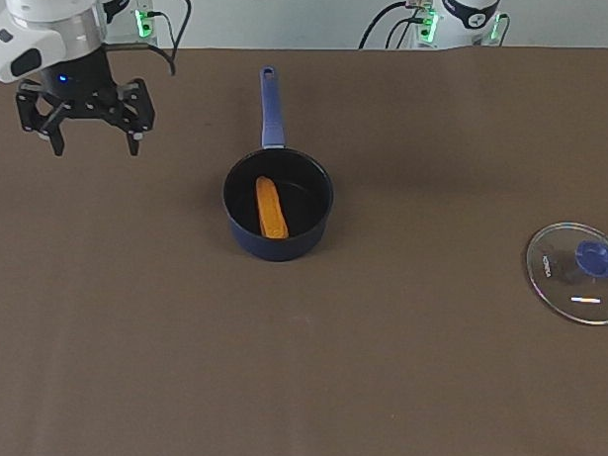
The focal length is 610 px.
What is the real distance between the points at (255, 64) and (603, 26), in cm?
143.7
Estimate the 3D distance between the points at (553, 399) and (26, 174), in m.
0.900
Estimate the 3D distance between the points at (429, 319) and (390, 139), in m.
0.342
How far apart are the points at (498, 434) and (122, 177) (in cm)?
70.0
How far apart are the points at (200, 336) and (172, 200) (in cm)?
24.4
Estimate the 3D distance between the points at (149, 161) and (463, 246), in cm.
55.2
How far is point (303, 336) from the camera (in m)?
0.892
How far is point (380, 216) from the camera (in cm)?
101.7
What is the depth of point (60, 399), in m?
0.836
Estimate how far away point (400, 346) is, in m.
0.885
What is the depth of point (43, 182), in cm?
104.9
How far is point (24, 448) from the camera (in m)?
0.798
